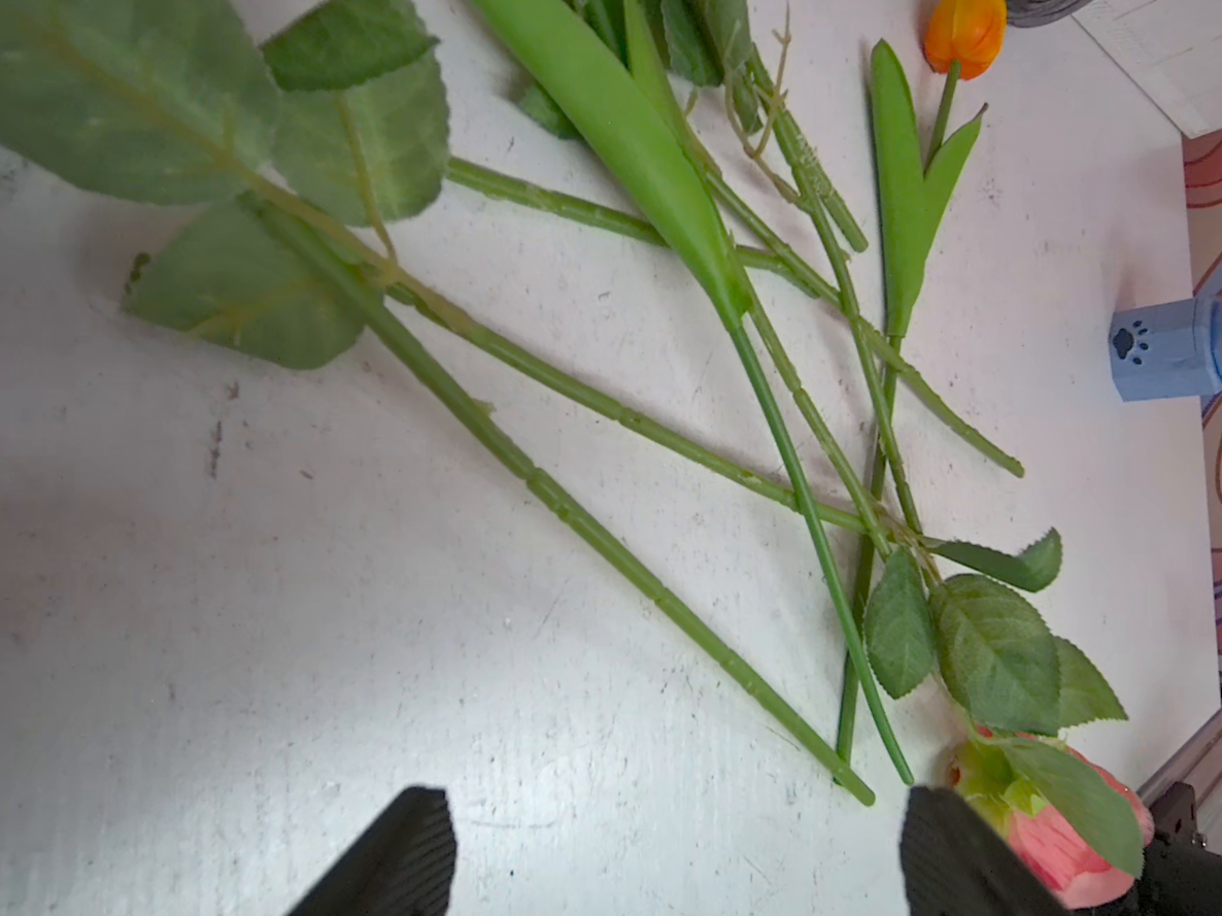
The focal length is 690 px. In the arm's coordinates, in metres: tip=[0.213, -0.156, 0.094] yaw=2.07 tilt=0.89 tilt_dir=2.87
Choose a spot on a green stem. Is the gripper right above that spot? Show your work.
Green stem: at (314, 247)
Where the gripper would land: (433, 708)
Error right in the picture ≈ -0.036 m
Error up in the picture ≈ 0.087 m
Picture right, in the arm's axes = (cos(yaw), sin(yaw)) = (cos(2.07), sin(2.07)) = (-0.479, 0.878)
Picture up, in the arm's axes = (-sin(yaw), cos(yaw)) = (-0.878, -0.479)
Move = error right · picture right + error up · picture up = -0.036 · (-0.479, 0.878) + 0.087 · (-0.878, -0.479) = (-0.059, -0.073) m
Target = tip + move = (0.213, -0.156) + (-0.059, -0.073) = (0.154, -0.229) m
Length of the move = √((-0.059)² + (-0.073)²) = 0.094 m
Lined up (within 0.02 m)? 0.094 ≥ 0.02, so no
